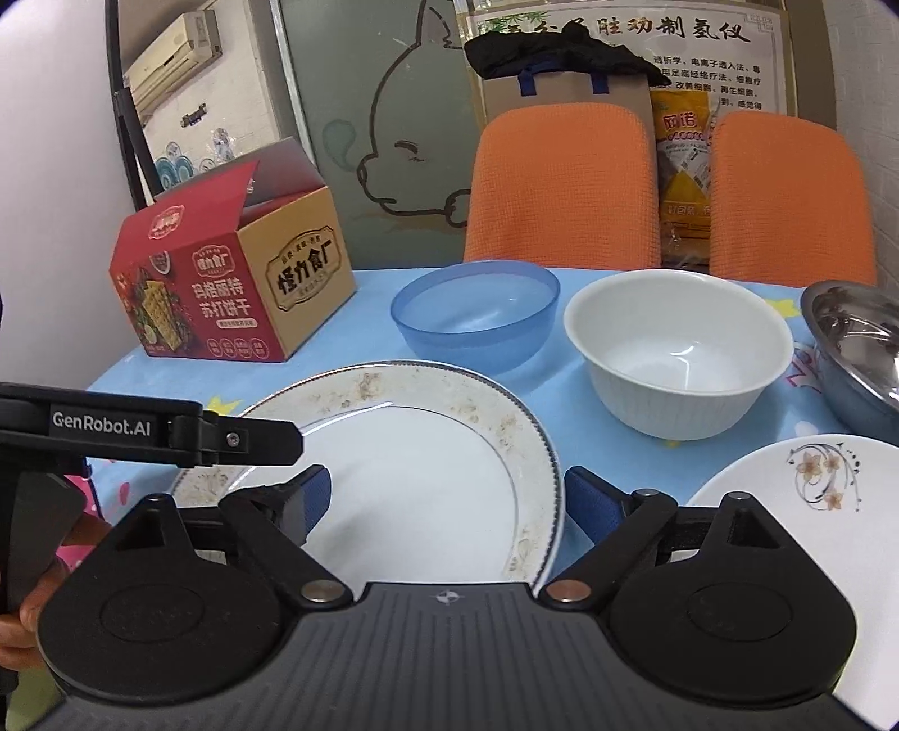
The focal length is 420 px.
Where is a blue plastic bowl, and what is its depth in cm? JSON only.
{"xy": [478, 315], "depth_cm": 29.0}
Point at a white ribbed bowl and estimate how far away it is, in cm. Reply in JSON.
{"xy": [681, 351], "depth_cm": 21.1}
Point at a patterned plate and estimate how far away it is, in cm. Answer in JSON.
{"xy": [448, 488], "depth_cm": 15.1}
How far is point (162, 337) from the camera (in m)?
0.346
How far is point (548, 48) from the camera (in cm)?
76.6
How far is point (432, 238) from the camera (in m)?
1.429
